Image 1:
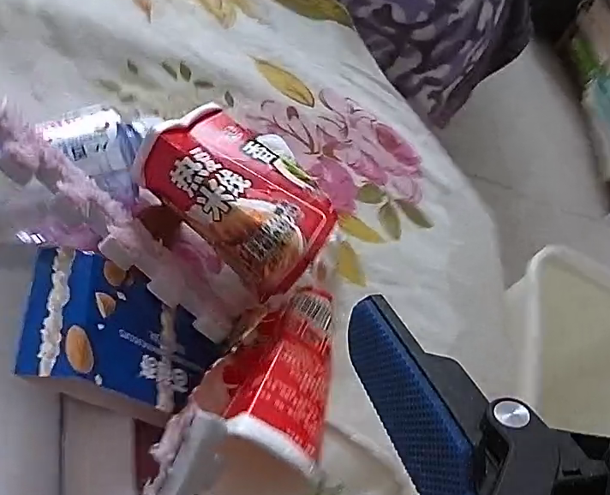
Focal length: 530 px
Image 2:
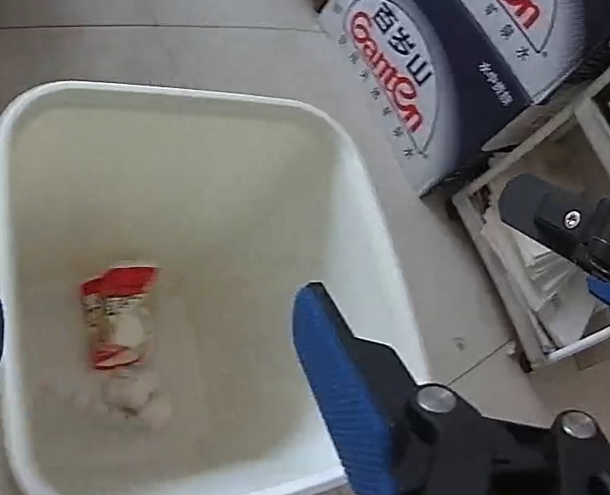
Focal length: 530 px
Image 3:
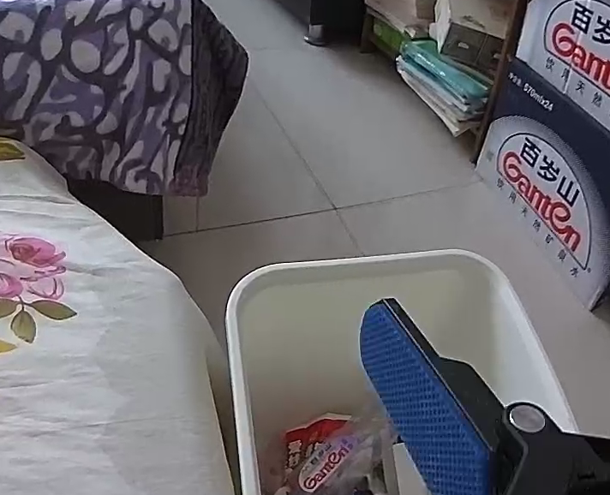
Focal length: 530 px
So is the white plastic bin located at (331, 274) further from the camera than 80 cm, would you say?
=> no
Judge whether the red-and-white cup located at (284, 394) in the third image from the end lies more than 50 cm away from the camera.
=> no
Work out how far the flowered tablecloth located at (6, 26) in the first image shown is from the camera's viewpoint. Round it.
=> 28 cm
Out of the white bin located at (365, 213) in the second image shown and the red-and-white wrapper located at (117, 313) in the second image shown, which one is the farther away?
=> the red-and-white wrapper
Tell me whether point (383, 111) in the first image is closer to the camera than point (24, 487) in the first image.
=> no
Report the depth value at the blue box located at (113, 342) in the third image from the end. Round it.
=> 19 cm
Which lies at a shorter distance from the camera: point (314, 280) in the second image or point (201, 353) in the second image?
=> point (314, 280) in the second image
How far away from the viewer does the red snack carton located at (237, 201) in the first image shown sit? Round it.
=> 21 cm
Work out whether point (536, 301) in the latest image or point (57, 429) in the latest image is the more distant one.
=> point (536, 301) in the latest image
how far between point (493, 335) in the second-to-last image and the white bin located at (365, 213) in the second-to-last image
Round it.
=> 54 cm
